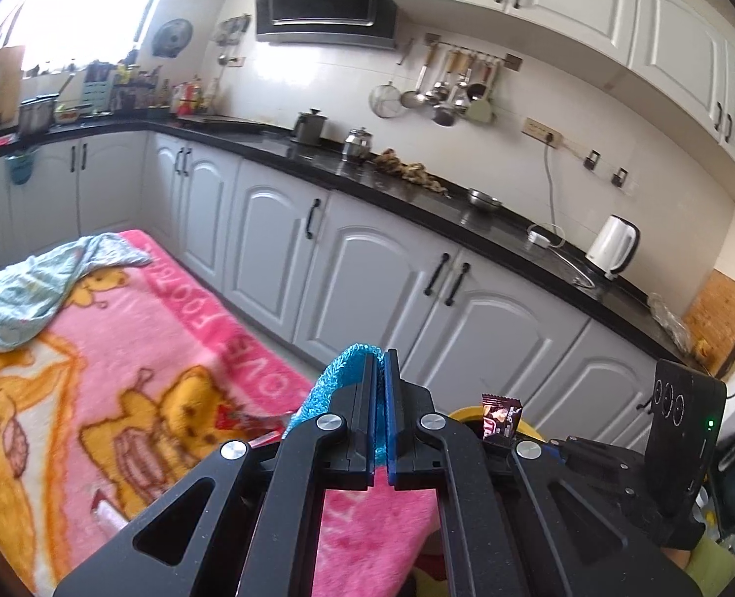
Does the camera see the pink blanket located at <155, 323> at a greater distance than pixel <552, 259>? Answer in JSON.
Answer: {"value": false}
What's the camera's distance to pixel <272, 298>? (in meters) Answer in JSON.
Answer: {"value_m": 1.086}
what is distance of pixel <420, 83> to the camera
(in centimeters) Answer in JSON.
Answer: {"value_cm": 107.0}
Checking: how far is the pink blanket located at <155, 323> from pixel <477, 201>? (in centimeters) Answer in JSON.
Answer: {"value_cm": 105.7}
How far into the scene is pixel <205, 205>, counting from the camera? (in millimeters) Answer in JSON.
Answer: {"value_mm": 1091}
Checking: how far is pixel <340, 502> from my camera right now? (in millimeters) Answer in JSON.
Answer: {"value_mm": 271}
